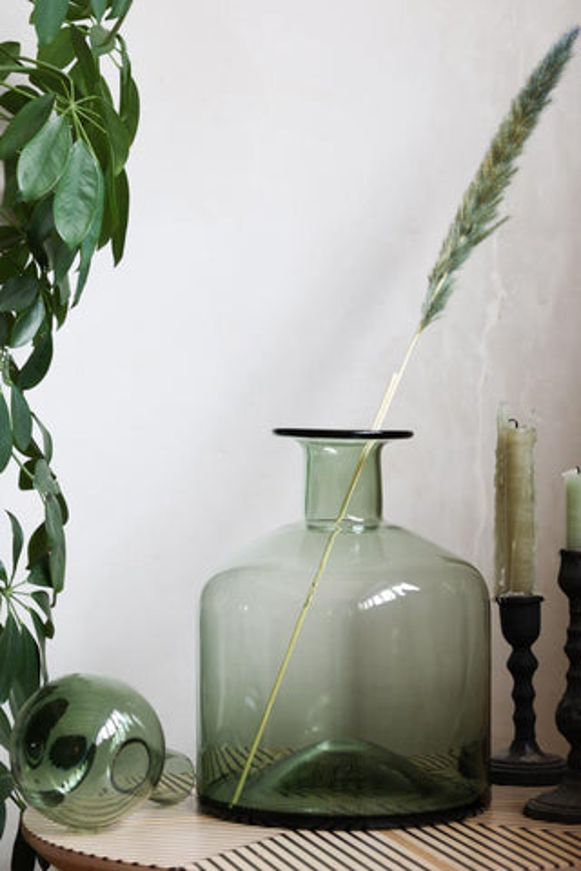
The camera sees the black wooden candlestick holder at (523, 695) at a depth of 1.60 metres.
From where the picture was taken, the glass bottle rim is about 1.49 metres away.
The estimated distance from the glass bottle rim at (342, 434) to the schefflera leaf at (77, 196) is 0.25 metres.
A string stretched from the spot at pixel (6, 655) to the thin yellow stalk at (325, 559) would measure 0.24 metres.
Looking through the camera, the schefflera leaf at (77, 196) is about 1.40 metres away.
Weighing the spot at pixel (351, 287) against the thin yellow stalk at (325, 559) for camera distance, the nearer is the thin yellow stalk at (325, 559).
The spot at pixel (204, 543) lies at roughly 1.72 metres from the camera.
